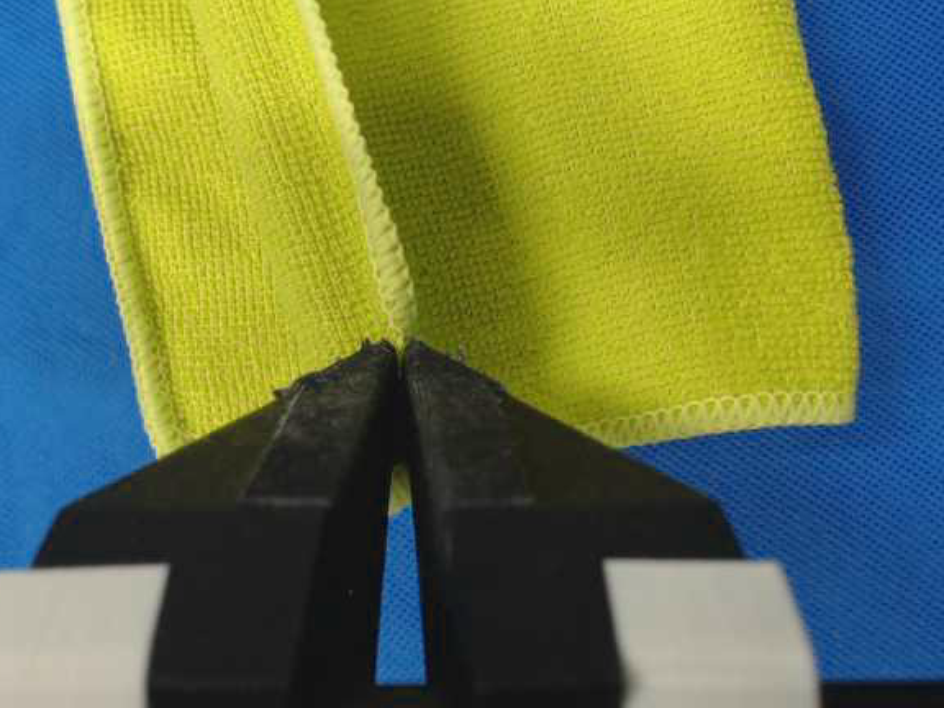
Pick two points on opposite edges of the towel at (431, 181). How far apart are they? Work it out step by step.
Physical size ≈ 13.2 cm
Edge pixels: (93, 187), (832, 174)
Apparent size = √((832 − 93)² + (187 − 174)²) = 739 px
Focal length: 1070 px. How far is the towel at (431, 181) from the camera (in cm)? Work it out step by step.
Distance from the camera = focal length × physical size ÷ apparent size = 1070 × 13.2 ÷ 739 = 19.1 cm
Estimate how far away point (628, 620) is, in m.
0.08
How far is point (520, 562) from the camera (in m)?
0.08
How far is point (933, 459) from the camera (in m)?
0.20
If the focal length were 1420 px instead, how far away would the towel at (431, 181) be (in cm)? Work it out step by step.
Distance from the camera = focal length × physical size ÷ apparent size = 1420 × 13.2 ÷ 739 = 25.4 cm
